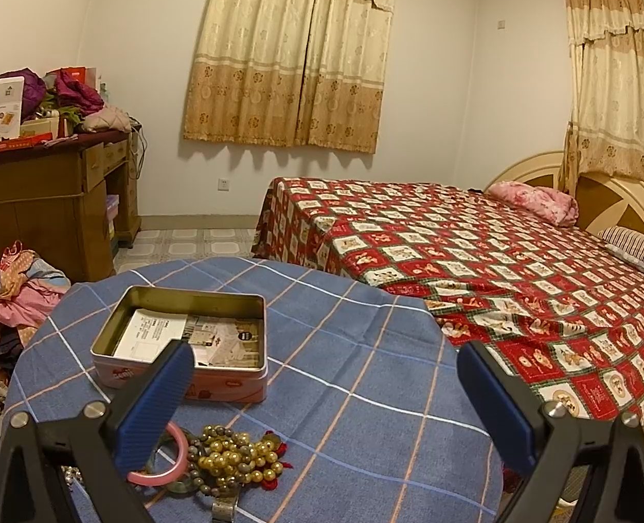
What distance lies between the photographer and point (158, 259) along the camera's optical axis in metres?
1.839

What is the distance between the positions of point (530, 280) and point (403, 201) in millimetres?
758

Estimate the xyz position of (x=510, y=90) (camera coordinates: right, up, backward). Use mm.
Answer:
(1689, 1514, -2145)

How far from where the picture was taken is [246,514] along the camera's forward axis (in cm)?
19.6

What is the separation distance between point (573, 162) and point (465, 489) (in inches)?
92.89

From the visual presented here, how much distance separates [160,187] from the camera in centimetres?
215.4

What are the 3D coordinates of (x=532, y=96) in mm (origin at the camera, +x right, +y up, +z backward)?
(1759, 1365, -1933)

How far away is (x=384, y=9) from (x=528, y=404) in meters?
2.914

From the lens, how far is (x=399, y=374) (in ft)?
1.254

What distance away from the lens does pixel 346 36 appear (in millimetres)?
2017

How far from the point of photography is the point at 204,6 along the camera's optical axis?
1620mm

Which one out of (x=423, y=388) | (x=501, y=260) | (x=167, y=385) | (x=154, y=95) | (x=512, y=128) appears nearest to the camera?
(x=167, y=385)

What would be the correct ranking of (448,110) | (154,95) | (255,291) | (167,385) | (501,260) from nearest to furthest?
(167,385)
(255,291)
(501,260)
(154,95)
(448,110)

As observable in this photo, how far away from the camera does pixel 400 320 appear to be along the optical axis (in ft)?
1.525

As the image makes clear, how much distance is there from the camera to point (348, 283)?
0.581m

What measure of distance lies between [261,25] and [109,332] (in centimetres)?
233.3

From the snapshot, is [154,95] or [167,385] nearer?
[167,385]

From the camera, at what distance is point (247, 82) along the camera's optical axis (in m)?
1.962

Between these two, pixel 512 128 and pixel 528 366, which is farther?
pixel 512 128

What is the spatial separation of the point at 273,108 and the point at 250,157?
429 mm

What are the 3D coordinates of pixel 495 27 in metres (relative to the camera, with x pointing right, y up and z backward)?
(1.713, 2.292, -2.112)

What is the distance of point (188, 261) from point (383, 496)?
20.09 inches
